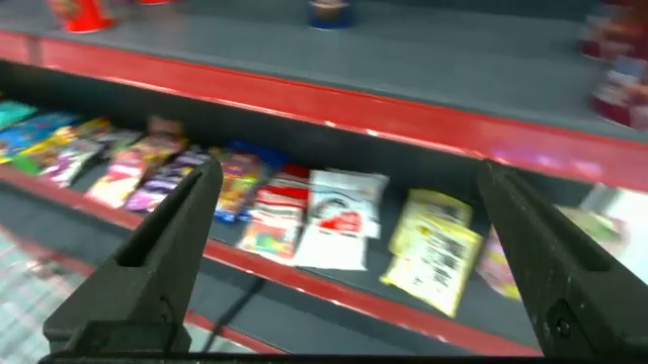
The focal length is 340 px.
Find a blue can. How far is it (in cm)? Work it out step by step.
Location: (334, 16)
Endpoints: (309, 14), (354, 14)
Span in the image = 354 − 309 = 45 px
Actual span ≈ 6.3 cm
Depth = focal length × actual span / span in the image = 340 × 6.3 / 45 = 47.6 cm
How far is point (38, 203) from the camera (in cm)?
131.8
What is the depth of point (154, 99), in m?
0.944
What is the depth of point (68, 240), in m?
1.207
